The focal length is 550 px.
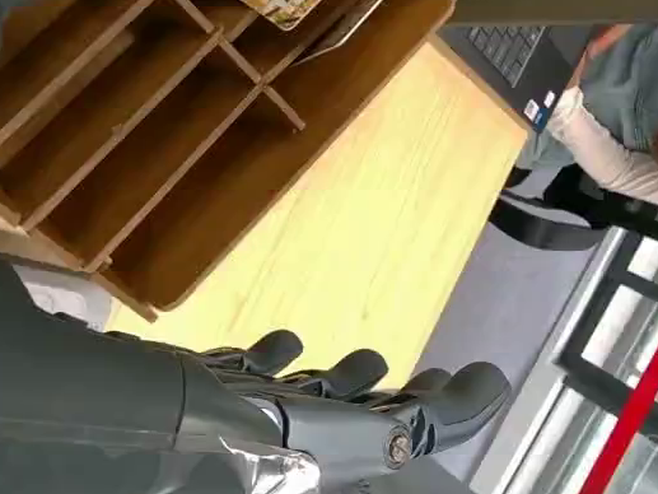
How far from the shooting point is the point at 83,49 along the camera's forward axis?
0.206 metres

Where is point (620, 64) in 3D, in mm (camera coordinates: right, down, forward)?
(467, -293, 846)

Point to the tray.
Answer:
(176, 141)

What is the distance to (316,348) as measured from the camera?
0.539 m

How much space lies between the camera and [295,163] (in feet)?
0.796

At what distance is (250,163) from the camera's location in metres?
0.254

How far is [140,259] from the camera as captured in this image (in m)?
0.252

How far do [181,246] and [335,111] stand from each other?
9.1 cm

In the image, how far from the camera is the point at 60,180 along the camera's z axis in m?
0.218

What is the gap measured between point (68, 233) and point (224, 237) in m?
0.064

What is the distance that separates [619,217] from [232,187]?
3.485 feet

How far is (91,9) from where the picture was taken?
22.1cm

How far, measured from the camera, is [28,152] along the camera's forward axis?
0.803 ft

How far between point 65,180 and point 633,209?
3.749ft

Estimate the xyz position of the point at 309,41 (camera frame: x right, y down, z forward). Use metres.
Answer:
(-0.008, -0.089, 0.236)
